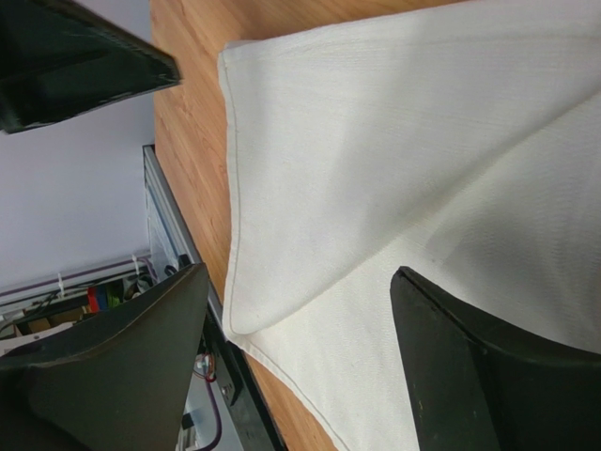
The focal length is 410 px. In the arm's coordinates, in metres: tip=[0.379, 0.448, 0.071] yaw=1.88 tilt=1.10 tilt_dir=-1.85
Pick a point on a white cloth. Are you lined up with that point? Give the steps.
White cloth: pixel (464, 138)
Where the gripper would land, going straight down: (400, 241)
Error right in the image ≈ 0.027 m
Error up in the image ≈ 0.047 m
Image right, in the arm's axes = (cos(yaw), sin(yaw)) = (cos(1.88), sin(1.88)) = (-0.304, 0.953)
Image up, in the arm's axes = (-sin(yaw), cos(yaw)) = (-0.953, -0.304)
Move = error right × image right + error up × image up = 0.027 × (-0.304, 0.953) + 0.047 × (-0.953, -0.304) = (-0.053, 0.011) m
New position = tip + move = (0.379, 0.448) + (-0.053, 0.011) = (0.326, 0.459) m
Distance to move = √((-0.053)² + 0.011²) = 0.054 m
Lined up (within 0.02 m)? 0.054 ≥ 0.02, so no
